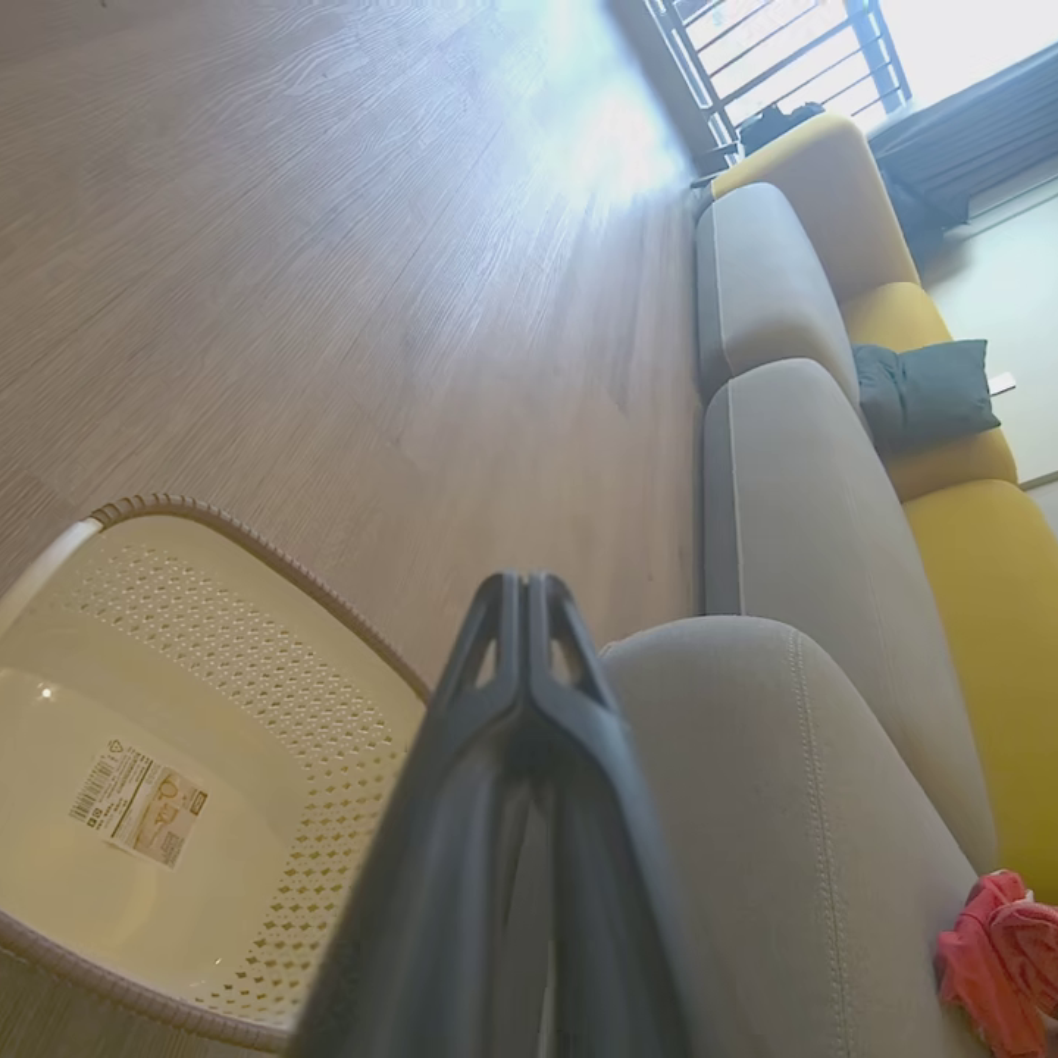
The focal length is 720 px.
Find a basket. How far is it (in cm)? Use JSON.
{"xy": [140, 776], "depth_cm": 47.4}
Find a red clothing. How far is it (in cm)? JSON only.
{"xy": [1027, 960], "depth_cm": 53.2}
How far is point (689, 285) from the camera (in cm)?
223.6
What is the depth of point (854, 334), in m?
2.45
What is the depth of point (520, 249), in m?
1.30
